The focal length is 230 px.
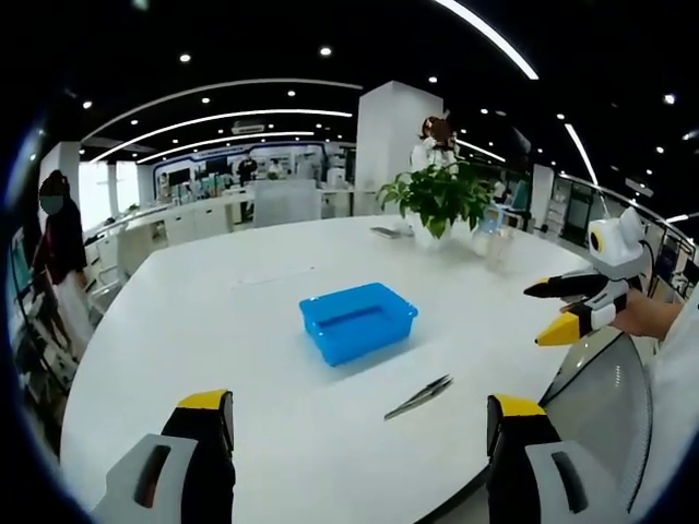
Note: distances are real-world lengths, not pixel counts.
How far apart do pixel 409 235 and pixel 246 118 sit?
5187 mm

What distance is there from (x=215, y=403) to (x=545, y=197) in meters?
6.504

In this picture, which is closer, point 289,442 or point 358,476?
point 358,476

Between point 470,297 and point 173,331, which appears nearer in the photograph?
point 173,331

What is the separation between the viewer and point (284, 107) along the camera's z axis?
10.752ft

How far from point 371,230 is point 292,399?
2.703 feet

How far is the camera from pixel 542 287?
0.245 meters

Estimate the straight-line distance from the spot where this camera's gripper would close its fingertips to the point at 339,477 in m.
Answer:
0.164

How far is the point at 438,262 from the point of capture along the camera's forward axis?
0.715 metres

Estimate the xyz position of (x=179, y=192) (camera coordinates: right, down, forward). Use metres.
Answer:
(-3.806, -1.896, 3.421)

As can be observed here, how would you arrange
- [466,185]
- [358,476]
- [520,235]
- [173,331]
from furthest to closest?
[520,235]
[466,185]
[173,331]
[358,476]

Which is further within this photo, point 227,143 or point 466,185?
point 227,143

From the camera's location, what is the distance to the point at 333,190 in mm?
2817

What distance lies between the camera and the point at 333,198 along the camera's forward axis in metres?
3.978

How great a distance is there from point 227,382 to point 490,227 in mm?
886

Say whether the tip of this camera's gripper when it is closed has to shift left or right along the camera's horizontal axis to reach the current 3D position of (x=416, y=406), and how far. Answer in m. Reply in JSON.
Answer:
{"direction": "right", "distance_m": 0.069}

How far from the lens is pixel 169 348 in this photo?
1.015ft

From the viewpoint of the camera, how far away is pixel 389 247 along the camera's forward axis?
0.815m

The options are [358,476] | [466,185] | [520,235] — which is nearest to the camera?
[358,476]

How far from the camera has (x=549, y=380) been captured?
0.278 metres

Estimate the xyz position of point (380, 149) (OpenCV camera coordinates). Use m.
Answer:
(0.262, -1.894, 2.853)

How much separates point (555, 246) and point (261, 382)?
1697 mm

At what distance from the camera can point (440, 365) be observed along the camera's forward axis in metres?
0.337

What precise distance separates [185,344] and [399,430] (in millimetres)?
393

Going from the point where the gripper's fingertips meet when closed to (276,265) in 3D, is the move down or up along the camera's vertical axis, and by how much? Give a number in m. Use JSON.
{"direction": "up", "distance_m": 0.109}

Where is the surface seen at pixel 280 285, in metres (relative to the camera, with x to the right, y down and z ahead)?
(-0.200, 0.005, 0.540)

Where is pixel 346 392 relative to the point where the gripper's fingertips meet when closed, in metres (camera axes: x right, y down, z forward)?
(-0.024, 0.090, 0.174)
